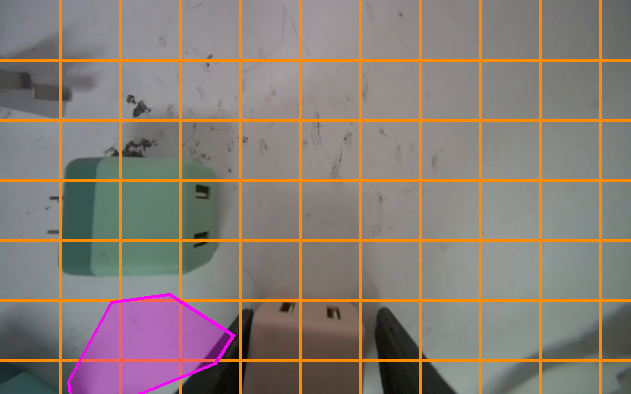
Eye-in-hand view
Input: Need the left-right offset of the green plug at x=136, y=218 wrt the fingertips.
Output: left by 6.2 cm
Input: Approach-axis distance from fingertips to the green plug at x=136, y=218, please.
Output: approximately 0.5 cm
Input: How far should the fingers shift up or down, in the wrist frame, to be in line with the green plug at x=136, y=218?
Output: up by 4.5 cm
